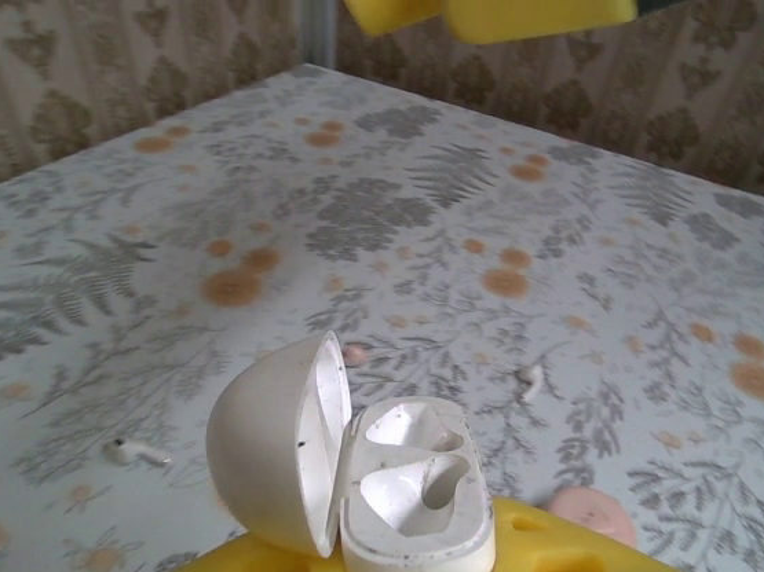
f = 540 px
**If the lid should be pushed toward the pink puck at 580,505, do the fingers go on its right or left side in the camera image?**
left

**If someone pokes the right side of the small whitish earbud at 121,453 from the camera's perspective, does it slide farther or closer with respect to the lid?**
farther

**Suppose the lid and the small whitish earbud at 121,453 traded spots. Would the lid then be farther from the camera than the small whitish earbud at 121,453?**
yes

**Would pulling the pink puck toward the small whitish earbud at 121,453 mean dragging it to the left in the image?**
yes

**If a photographer sorted just the small whitish earbud at 121,453 and the lid into near and far layers, would the lid go in the foreground or the background?**
the foreground

